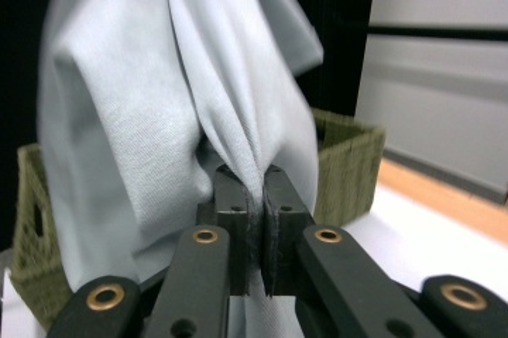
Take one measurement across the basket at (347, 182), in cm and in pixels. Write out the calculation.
Physical span ≈ 13.1 cm
Opposite edges: (348, 117), (349, 221)
Apparent span = √((349 - 348)² + (221 - 117)²) = 104 px
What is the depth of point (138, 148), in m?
0.094
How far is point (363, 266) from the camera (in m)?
0.060
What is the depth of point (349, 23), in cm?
125.4
